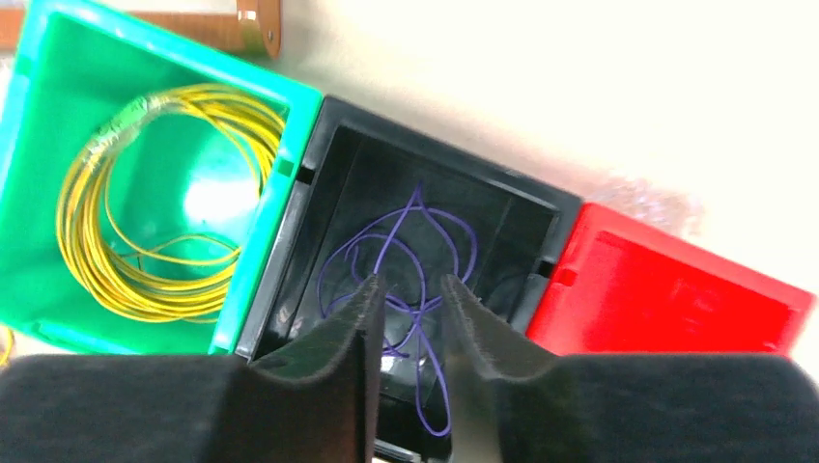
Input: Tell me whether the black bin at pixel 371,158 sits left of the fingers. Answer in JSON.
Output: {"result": true}
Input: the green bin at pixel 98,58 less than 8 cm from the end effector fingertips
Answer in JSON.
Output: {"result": false}
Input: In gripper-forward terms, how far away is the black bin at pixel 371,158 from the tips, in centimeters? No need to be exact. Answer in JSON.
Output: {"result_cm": 11}
